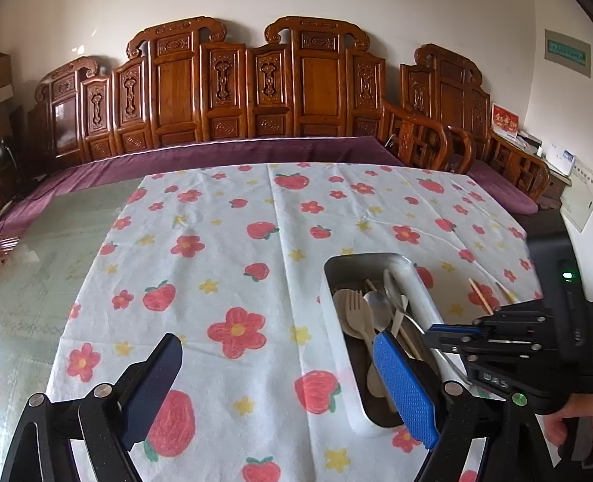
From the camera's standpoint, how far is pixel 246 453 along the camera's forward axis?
18.2 centimetres

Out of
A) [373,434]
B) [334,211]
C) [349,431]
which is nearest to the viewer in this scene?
[373,434]

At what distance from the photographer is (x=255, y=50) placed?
3.337ft

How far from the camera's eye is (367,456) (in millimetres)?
184

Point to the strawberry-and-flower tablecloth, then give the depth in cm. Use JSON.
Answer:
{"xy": [236, 245], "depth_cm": 40.8}

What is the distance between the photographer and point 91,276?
1.100 feet

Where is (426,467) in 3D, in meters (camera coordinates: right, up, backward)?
(0.034, -0.054, -0.041)

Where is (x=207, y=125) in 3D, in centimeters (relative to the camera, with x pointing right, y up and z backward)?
(-41.5, 56.3, -114.0)

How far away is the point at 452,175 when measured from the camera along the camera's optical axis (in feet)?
2.421

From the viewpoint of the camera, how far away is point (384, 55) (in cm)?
111.3

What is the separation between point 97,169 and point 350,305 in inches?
50.03

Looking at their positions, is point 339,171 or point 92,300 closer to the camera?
point 92,300

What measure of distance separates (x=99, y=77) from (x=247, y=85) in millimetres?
822

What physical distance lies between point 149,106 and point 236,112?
44.7 cm

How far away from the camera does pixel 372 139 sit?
1225 millimetres

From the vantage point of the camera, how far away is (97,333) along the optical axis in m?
0.260

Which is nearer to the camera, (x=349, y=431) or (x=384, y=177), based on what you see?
(x=349, y=431)

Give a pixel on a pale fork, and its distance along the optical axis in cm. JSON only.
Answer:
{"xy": [355, 311], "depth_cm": 28.7}

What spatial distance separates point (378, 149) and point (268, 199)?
0.808 m
